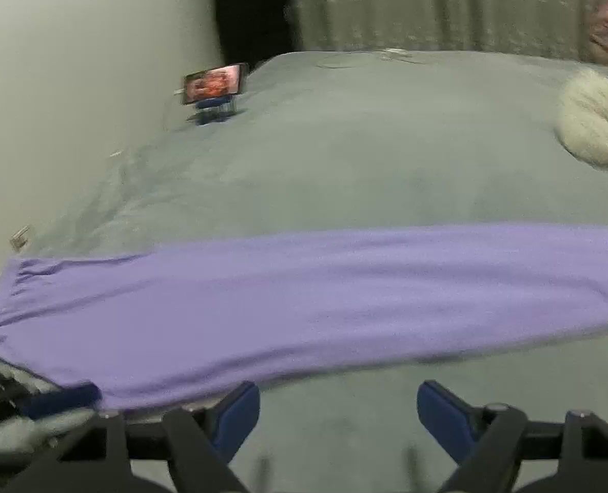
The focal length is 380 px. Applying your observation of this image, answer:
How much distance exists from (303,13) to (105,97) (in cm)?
133.9

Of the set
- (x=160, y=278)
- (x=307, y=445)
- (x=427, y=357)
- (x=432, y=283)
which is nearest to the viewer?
(x=307, y=445)

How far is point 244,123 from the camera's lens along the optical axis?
73.0 cm

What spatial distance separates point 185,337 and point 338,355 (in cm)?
11.4

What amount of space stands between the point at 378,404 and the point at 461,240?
156 millimetres

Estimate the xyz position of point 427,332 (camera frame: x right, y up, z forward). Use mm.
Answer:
(76, -52, 222)

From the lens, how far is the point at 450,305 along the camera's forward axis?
234 mm

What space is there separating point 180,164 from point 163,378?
448 mm

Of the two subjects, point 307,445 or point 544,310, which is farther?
point 544,310

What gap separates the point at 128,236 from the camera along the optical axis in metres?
0.423

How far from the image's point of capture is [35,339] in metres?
0.298

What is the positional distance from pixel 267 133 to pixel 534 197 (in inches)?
17.48

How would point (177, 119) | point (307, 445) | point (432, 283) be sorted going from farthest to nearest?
point (177, 119), point (432, 283), point (307, 445)

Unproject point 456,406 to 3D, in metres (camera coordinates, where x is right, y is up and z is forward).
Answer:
(0.044, -0.045, 0.096)

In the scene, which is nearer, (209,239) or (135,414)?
(135,414)

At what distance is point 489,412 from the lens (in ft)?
0.279

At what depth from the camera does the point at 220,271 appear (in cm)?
31.9

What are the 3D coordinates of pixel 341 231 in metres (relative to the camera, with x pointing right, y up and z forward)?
(0.033, 0.013, 0.333)

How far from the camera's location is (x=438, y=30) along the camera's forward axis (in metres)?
1.890

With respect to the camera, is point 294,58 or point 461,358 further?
point 294,58

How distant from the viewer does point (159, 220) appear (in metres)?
0.439

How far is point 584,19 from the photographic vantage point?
152.3cm

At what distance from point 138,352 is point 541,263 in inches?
12.13
